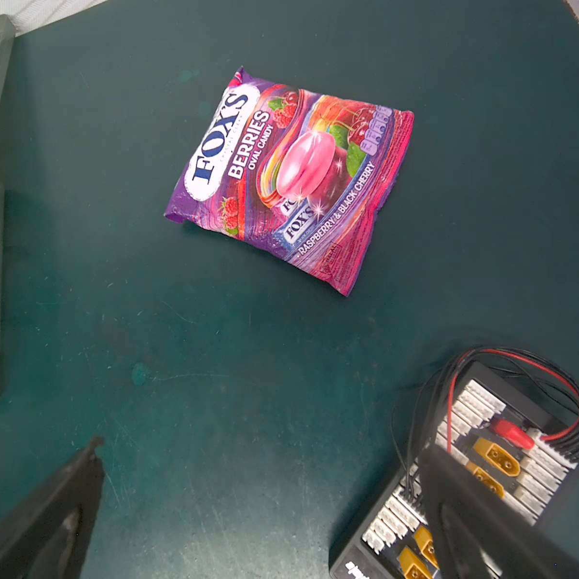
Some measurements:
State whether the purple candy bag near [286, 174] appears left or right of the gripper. Right
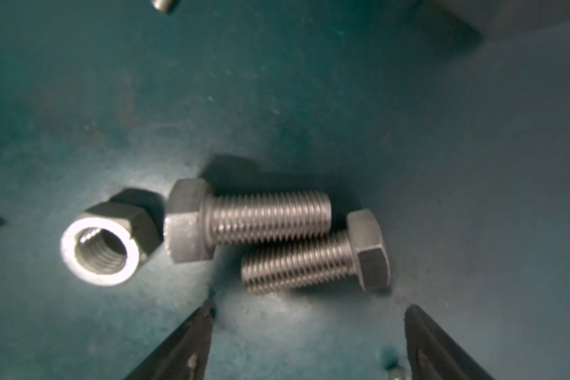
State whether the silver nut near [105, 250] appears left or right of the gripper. Left
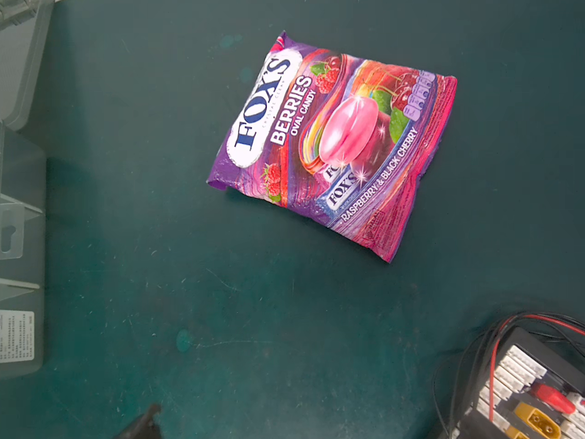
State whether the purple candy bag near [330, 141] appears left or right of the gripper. Right
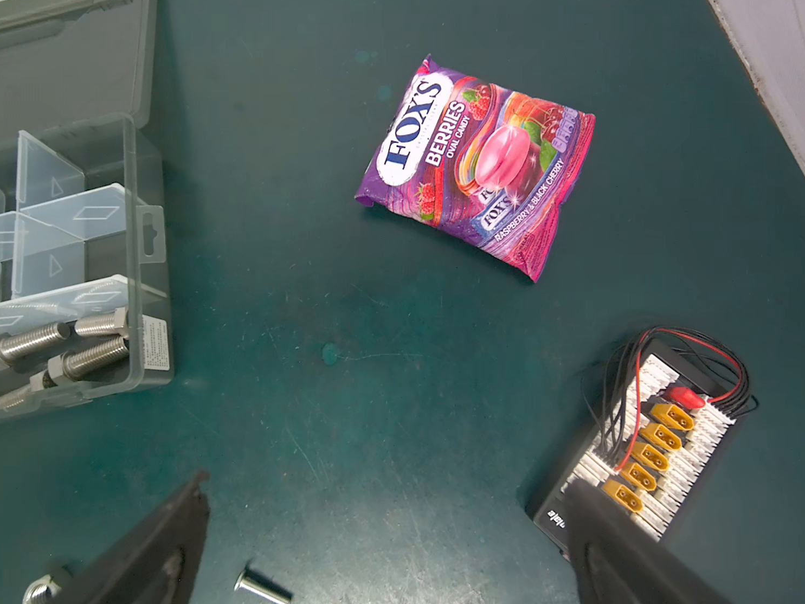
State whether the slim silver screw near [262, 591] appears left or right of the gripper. Left
